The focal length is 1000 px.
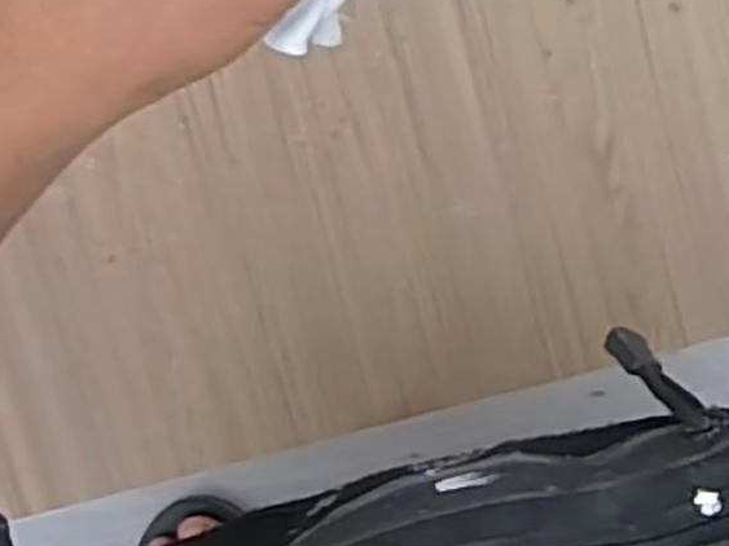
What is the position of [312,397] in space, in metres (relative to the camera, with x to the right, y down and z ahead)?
(-0.032, 0.085, 0.665)

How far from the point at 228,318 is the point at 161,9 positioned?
0.44 meters

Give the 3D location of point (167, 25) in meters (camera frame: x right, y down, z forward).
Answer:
(-0.046, -0.059, 0.253)

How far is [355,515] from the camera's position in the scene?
10.87 inches

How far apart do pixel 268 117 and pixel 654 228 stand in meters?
0.26

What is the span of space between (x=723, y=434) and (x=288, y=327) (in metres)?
0.44

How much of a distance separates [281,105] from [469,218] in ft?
0.46

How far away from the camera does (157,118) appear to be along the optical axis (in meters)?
0.67

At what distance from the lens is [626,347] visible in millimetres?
291

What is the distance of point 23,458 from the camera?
2.289 ft

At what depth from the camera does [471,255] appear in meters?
0.65

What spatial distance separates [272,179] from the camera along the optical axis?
0.67 meters

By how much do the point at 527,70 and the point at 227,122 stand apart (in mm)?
196

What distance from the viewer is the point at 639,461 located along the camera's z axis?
262mm

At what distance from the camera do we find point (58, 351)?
695 mm

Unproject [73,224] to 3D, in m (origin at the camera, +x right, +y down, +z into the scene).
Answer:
(-0.189, -0.030, 0.685)

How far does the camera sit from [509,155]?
64.2 centimetres
